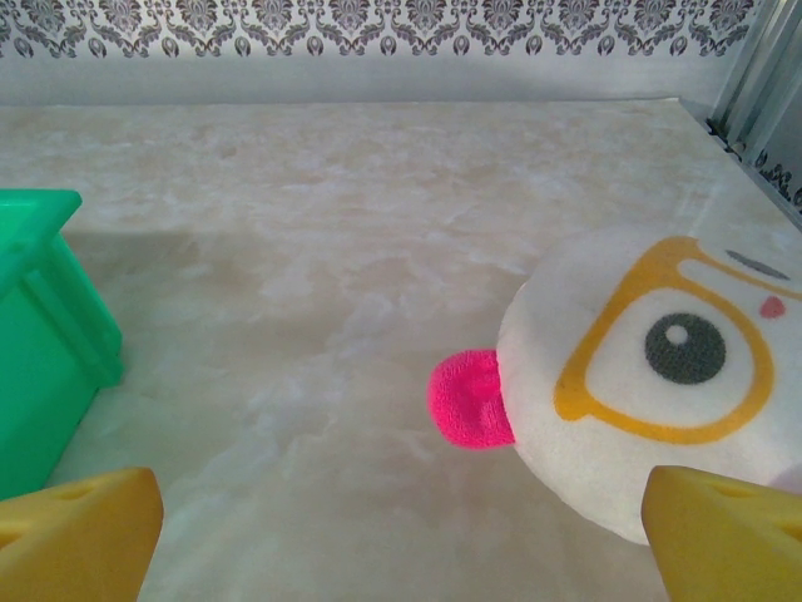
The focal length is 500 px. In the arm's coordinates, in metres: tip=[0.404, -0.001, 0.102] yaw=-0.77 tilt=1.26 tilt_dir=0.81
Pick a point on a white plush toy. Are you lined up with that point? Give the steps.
White plush toy: at (652, 378)
Going straight down, the gripper lands: below the image
Offset right in the image ~ 0.068 m
Offset up in the image ~ 0.041 m
Image right, in the arm's axes = (cos(yaw), sin(yaw)) = (cos(-0.77), sin(-0.77)) = (0.718, -0.696)
Image up, in the arm's axes = (-sin(yaw), cos(yaw)) = (0.696, 0.718)
Move = offset right * image right + offset up * image up = 0.068 * (0.718, -0.696) + 0.041 * (0.696, 0.718) = (0.077, -0.018) m
Goal = tip + move = (0.404, -0.001) + (0.077, -0.018) = (0.481, -0.019) m
Distance to move = sqrt(0.077**2 + (-0.018)**2) = 0.079 m
Lined up (within 0.02 m)? 0.079 >= 0.02, so no
